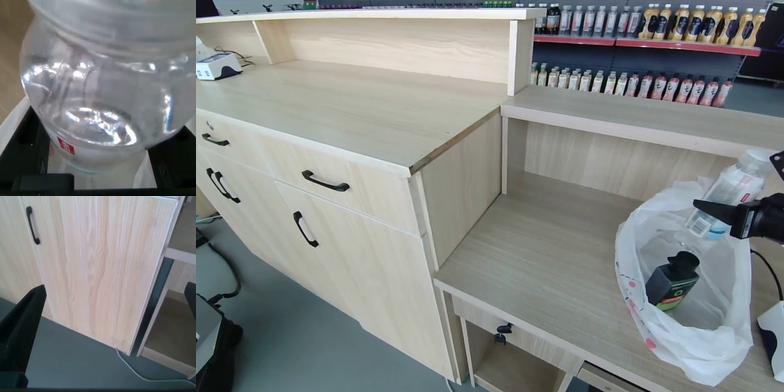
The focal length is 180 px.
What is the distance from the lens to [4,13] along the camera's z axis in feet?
1.49

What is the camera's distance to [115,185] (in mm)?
246

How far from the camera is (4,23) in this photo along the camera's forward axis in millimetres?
449

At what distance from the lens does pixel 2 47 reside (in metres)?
0.40

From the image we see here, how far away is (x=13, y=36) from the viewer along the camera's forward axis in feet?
1.39

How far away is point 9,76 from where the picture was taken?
1.188 ft

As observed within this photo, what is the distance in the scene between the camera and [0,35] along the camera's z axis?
42.5cm
